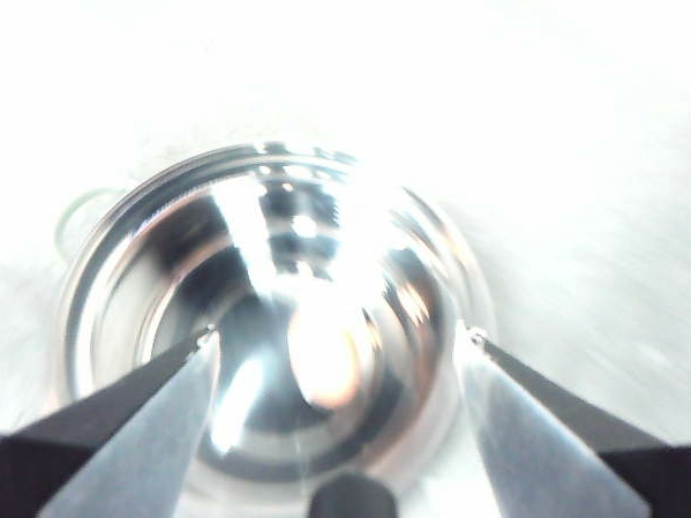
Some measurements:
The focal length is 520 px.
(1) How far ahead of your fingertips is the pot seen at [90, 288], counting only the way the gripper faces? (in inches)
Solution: 5.5 in
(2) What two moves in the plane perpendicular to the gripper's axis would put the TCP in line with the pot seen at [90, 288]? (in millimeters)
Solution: Left 139 mm; down 56 mm
